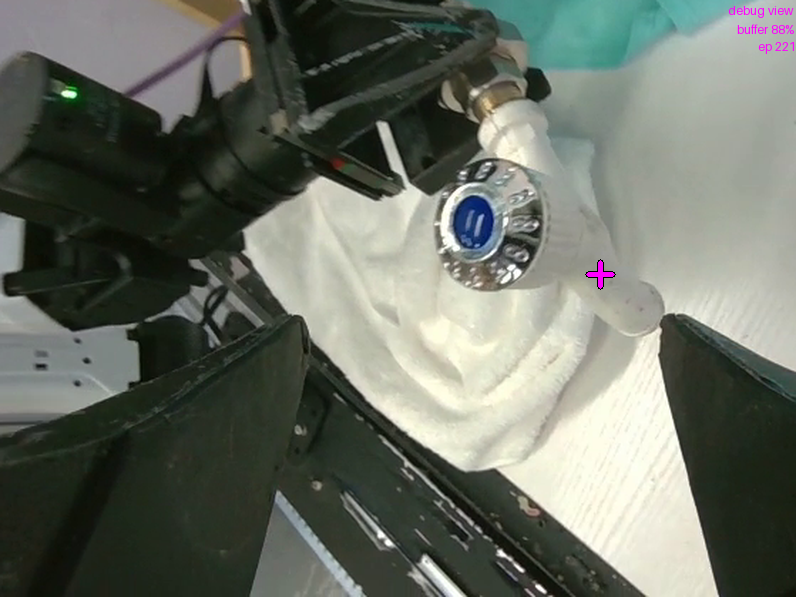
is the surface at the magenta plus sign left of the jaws Nope.
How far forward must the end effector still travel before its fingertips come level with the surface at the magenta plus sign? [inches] That'd be 1.6 inches.
